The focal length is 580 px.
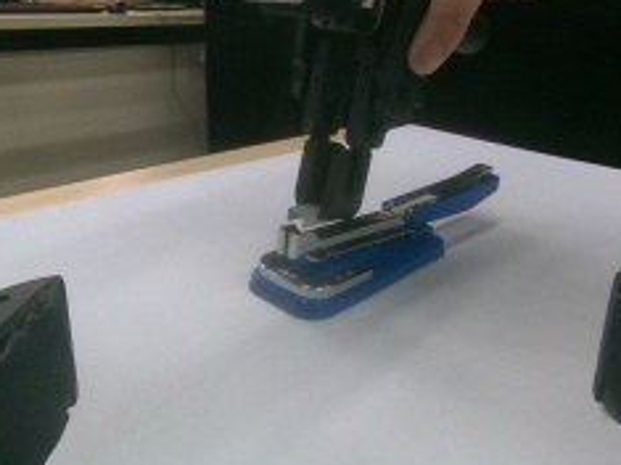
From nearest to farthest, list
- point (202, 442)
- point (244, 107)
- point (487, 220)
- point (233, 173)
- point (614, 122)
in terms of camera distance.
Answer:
point (202, 442), point (487, 220), point (233, 173), point (614, 122), point (244, 107)

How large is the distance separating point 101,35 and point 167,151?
0.392m

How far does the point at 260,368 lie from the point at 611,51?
2.474 ft

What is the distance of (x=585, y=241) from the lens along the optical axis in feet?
1.405

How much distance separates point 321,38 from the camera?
0.305 metres

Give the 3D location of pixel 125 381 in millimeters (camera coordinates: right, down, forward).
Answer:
(-81, 66, 245)

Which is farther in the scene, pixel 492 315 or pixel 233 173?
pixel 233 173

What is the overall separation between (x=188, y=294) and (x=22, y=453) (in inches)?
9.69

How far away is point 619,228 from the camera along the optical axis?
45.6 cm

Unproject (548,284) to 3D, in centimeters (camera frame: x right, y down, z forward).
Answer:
(14.5, 3.2, 36.0)

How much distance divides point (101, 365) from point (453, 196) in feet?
0.839

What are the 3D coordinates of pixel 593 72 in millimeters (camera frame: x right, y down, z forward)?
(388, -219, 822)

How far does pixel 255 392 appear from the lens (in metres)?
0.244

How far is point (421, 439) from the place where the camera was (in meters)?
0.224

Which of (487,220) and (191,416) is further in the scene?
(487,220)

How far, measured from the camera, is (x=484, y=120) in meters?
0.928

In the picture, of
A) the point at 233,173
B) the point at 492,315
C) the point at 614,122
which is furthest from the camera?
the point at 614,122

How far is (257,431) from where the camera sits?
22.2 cm

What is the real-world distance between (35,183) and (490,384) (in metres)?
1.492

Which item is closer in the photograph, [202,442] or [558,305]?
[202,442]

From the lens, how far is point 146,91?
1642mm

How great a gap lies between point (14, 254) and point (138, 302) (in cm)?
10.4

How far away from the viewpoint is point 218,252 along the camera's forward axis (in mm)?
370
